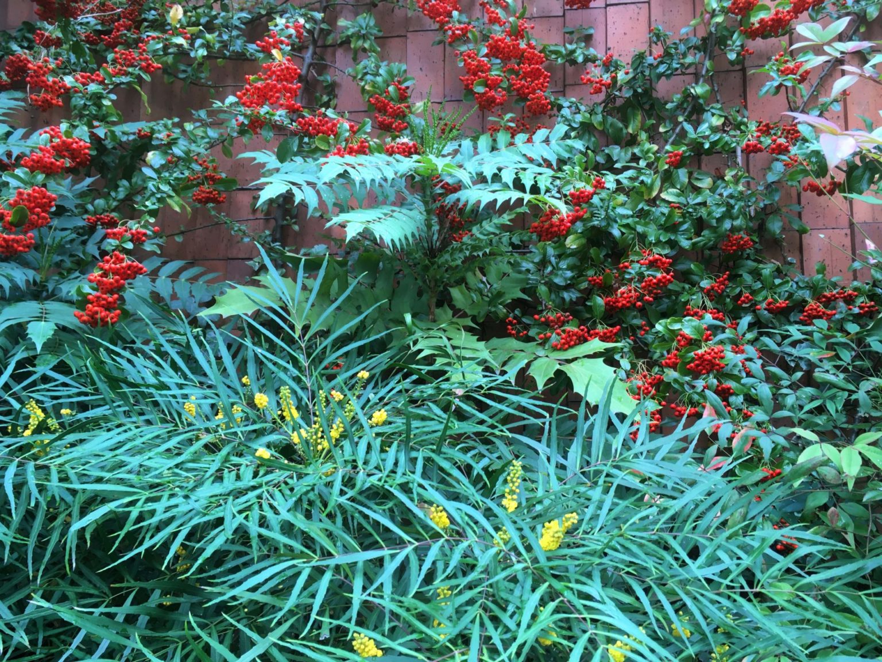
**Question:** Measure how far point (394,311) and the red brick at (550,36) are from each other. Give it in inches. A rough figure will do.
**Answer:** As the crow flies, point (394,311) to the red brick at (550,36) is 20 in.

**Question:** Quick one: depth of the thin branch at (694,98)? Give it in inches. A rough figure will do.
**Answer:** The camera sees the thin branch at (694,98) at a depth of 48 in.

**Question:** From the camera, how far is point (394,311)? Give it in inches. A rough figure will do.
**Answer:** Looking through the camera, point (394,311) is about 43 in away.

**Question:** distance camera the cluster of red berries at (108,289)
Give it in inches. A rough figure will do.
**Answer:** The cluster of red berries at (108,289) has a depth from the camera of 40 in.

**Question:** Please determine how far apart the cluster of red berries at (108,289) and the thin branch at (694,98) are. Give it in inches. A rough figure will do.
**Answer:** Measured in 3D, the distance from the cluster of red berries at (108,289) to the thin branch at (694,98) is 32 in.

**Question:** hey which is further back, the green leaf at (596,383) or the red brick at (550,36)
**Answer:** As for the green leaf at (596,383) and the red brick at (550,36), the farther away is the red brick.

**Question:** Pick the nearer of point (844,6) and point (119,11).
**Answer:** Between point (844,6) and point (119,11), the one closer to the camera is point (844,6).

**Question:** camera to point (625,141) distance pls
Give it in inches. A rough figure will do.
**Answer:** The depth at point (625,141) is 50 in.

